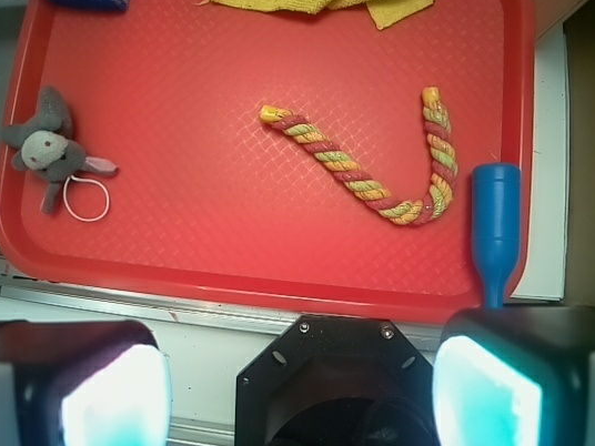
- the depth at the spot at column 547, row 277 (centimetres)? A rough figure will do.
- ~28 centimeters
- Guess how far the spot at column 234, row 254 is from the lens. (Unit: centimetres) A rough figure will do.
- ~28 centimeters
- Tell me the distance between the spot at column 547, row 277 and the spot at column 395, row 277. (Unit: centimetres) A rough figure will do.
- ~12 centimeters
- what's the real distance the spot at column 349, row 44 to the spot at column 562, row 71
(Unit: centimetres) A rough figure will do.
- ~17 centimeters
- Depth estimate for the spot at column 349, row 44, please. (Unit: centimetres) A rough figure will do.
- ~28 centimeters
